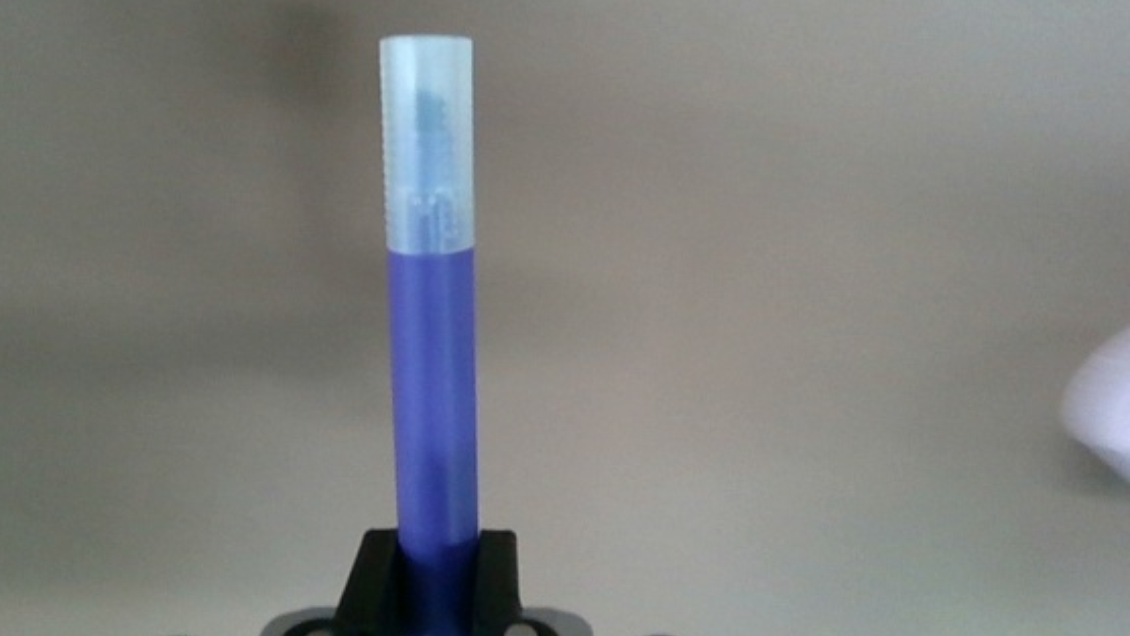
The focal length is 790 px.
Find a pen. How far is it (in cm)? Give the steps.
Position in the image: (433, 372)
Endpoints: (393, 388), (476, 387)
Apparent size = sqrt((476 - 393)**2 + (388 - 387)**2) = 83 px
Real size ~ 1.5 cm
Distance = focal length * real size / apparent size = 790 * 1.5 / 83 = 14.3 cm
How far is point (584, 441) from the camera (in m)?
0.307
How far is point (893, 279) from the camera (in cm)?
29.4
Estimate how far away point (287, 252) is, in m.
0.242
